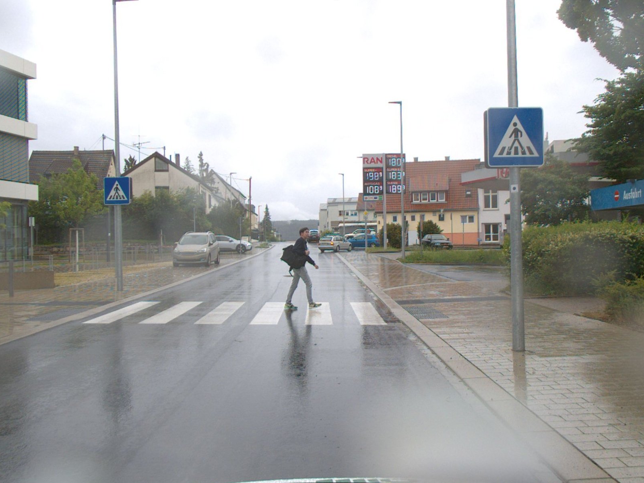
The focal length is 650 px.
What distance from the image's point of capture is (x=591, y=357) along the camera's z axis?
25.9 ft

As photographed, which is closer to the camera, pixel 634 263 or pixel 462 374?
pixel 462 374

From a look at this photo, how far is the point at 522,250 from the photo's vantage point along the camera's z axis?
16658mm

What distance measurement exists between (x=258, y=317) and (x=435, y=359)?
16.6 ft

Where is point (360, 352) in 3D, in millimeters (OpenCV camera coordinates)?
(514, 1418, 8708)

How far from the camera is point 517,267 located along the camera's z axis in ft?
54.7

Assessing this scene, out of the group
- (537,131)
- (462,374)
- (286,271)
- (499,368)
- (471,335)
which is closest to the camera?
(462,374)

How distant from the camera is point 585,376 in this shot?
22.2 feet

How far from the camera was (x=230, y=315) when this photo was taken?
12920 mm

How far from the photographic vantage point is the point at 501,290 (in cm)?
1660

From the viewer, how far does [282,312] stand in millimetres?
13663

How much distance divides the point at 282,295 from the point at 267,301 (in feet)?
5.86

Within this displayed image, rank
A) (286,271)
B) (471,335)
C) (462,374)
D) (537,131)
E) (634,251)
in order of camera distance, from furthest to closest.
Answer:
(634,251)
(286,271)
(471,335)
(537,131)
(462,374)

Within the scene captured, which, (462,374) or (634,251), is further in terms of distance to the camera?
(634,251)

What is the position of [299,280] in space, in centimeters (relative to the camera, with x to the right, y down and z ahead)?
(-50, 82, 1440)

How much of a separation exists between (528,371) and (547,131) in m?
3.00

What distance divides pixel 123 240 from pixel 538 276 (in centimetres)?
5331

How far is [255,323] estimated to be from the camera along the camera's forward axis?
1184cm

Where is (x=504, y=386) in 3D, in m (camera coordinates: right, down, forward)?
(1.86, 1.41, 6.60)

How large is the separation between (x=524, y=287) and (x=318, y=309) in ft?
17.4

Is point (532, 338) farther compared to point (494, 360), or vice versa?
point (532, 338)

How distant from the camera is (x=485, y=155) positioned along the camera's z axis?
860 centimetres

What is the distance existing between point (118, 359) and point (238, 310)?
6539 millimetres
